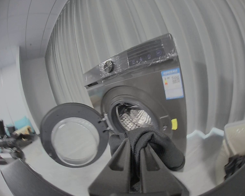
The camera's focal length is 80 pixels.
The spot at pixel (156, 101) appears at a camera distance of 333 mm.
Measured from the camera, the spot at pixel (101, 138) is 557 mm away.
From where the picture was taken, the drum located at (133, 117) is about 781 mm away.
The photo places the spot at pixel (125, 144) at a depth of 77 mm.
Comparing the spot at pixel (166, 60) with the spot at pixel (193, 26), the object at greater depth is the spot at pixel (193, 26).
